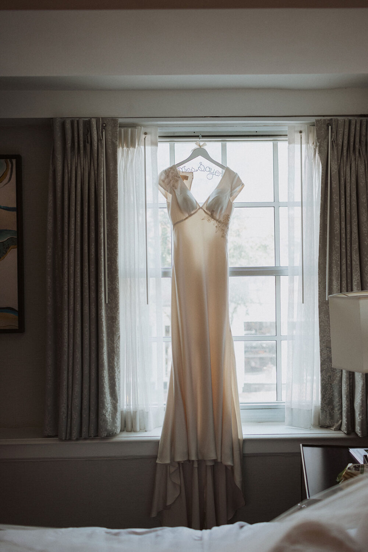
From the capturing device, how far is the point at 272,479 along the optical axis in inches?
81.7

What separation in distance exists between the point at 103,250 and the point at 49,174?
51 cm

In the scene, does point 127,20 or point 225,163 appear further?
point 225,163

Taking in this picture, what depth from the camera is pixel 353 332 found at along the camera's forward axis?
4.47 ft

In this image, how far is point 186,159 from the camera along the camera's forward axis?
2.09 m

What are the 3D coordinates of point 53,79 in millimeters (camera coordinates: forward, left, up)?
(2004, 658, 993)

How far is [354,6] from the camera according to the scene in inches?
74.8

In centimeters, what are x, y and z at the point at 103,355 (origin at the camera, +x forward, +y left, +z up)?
(207, 42, -41)

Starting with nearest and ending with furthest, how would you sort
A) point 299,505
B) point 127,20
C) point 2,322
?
point 299,505
point 127,20
point 2,322

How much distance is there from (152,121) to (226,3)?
648 millimetres

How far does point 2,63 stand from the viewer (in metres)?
1.94

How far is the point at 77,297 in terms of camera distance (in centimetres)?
208

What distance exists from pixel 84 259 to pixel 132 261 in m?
0.26

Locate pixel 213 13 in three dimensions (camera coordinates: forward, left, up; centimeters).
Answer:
(186, -14, 123)

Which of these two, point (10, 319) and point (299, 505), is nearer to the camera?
point (299, 505)

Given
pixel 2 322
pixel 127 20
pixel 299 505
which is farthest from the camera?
pixel 2 322

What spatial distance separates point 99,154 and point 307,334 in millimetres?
1479

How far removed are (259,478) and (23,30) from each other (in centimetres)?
253

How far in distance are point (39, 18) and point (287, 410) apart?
2348 millimetres

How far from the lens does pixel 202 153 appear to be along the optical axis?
212 cm

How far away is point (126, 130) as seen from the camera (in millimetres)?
2189

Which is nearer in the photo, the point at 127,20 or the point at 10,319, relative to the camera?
the point at 127,20

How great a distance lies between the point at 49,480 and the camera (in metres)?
2.05
